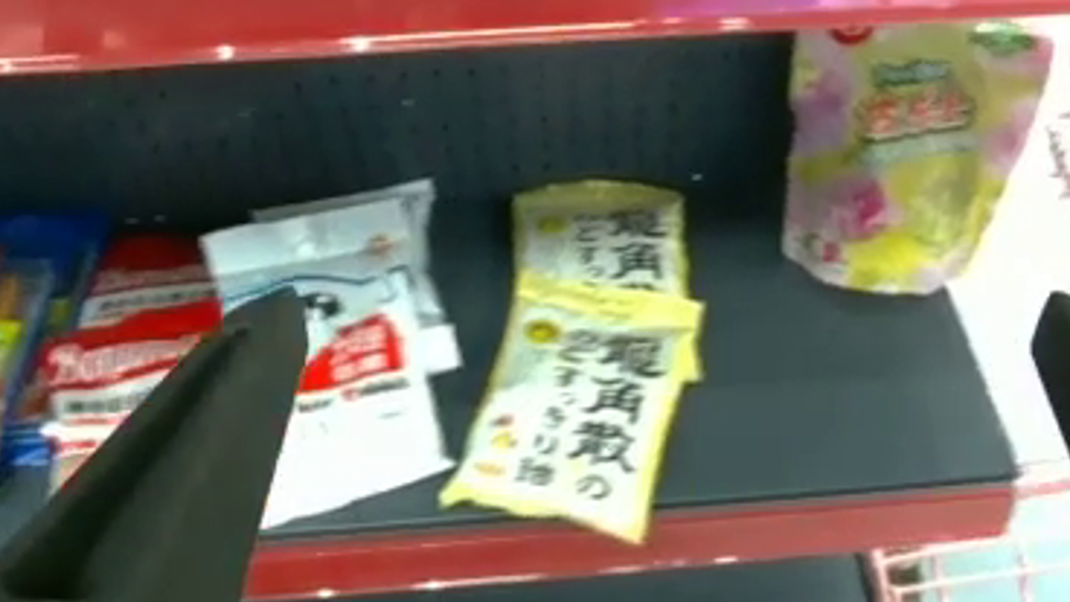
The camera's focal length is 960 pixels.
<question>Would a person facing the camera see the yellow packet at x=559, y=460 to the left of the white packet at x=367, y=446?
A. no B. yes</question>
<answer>B. yes</answer>
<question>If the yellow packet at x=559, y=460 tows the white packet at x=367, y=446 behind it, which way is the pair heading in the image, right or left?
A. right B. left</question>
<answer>A. right</answer>
